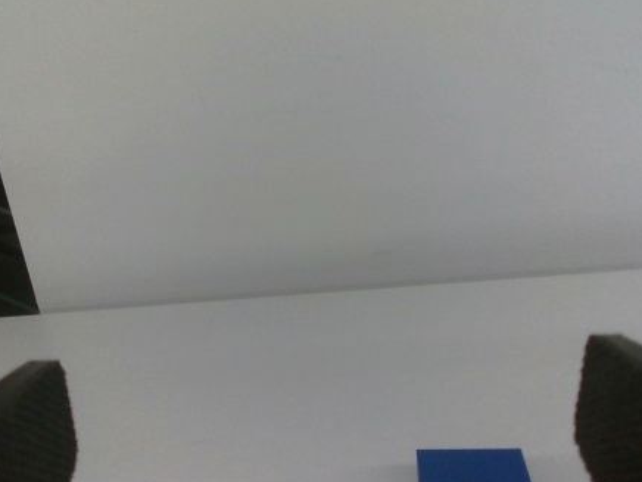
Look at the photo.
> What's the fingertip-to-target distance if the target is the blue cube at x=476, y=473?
About 0.232m
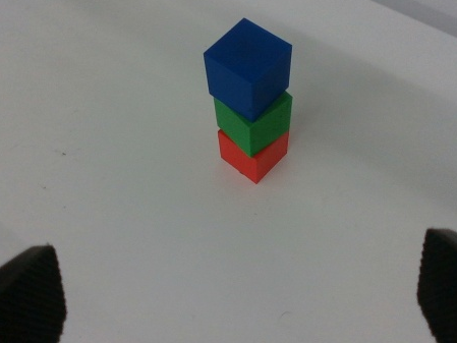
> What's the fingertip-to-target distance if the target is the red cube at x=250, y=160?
About 0.323m
